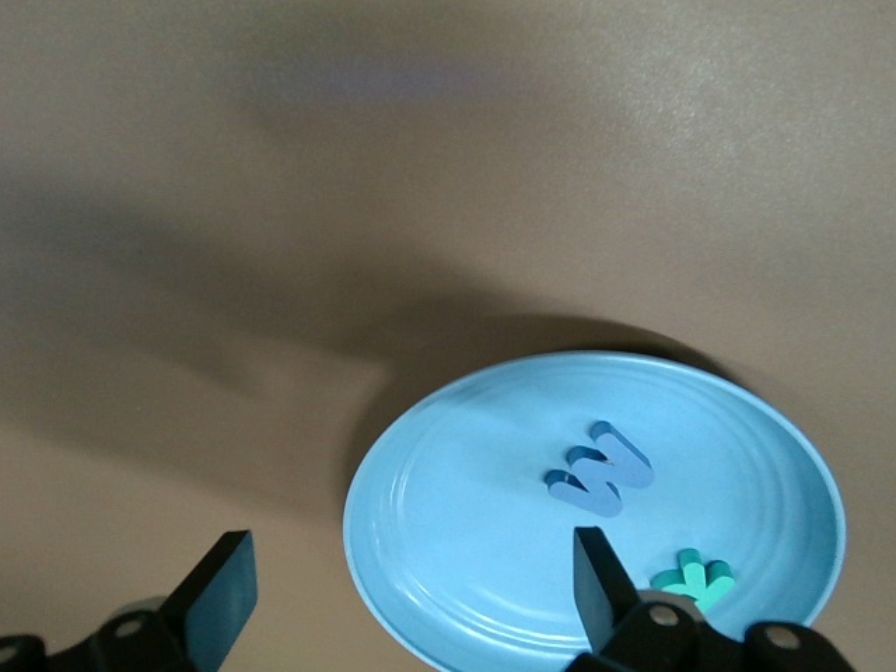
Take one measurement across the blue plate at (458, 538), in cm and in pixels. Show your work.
Real span ≈ 18.5 cm
Opposite edges: (346, 551), (822, 462)
Span in pixels = √((822 − 346)² + (551 − 462)²) = 484 px
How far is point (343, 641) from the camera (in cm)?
30.0
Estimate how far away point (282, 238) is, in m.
0.198
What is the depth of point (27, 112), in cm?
18.8
